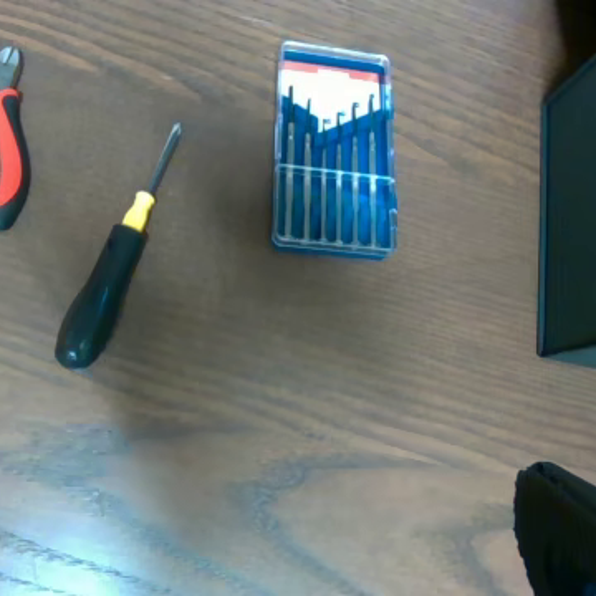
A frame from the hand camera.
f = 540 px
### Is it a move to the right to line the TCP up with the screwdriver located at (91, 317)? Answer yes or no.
no

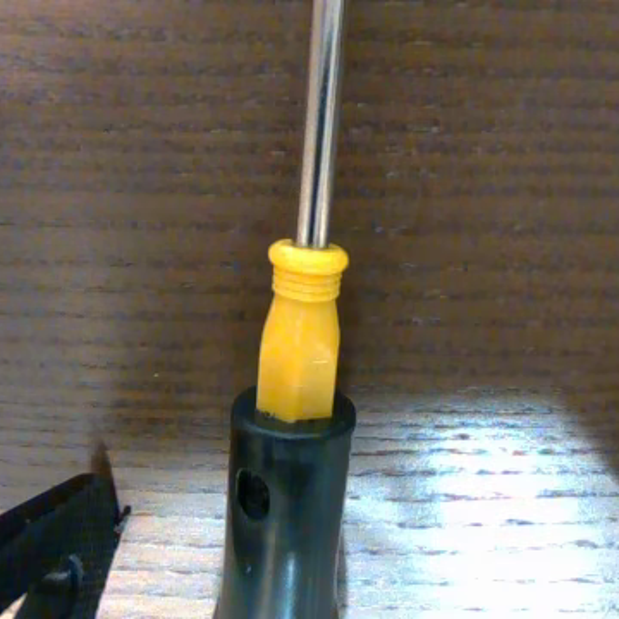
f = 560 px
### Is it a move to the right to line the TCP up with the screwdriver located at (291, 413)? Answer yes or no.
no

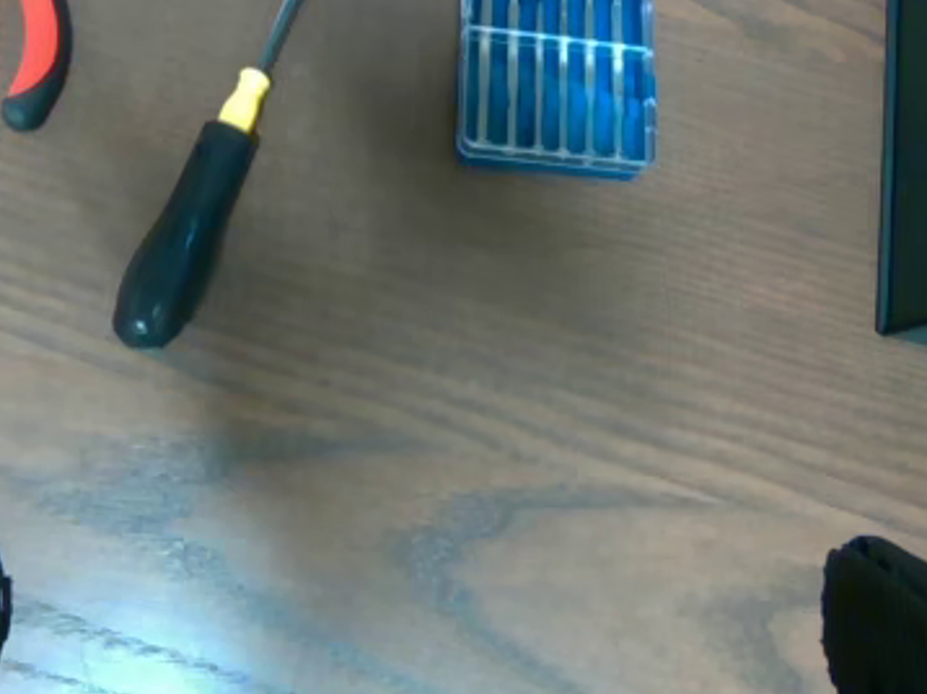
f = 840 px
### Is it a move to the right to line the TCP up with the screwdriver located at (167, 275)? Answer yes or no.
no

